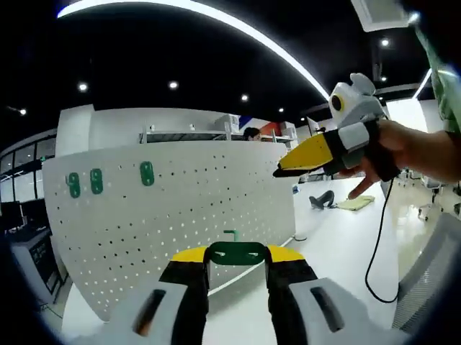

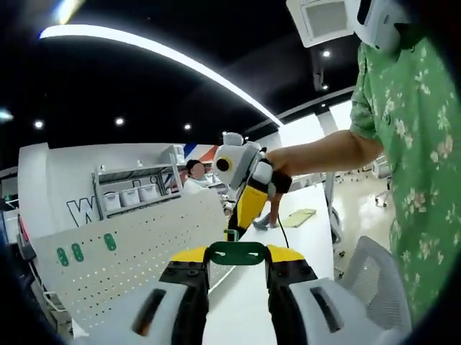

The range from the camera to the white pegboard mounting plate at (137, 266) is 29cm.
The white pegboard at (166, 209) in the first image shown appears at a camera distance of 27cm.
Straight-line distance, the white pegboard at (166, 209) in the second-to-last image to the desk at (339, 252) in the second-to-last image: 49cm.
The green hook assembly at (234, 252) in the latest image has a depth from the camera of 11cm.
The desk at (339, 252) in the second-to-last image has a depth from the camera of 35cm.
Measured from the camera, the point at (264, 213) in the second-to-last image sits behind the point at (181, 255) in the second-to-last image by 36cm.
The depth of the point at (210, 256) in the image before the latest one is 10cm.
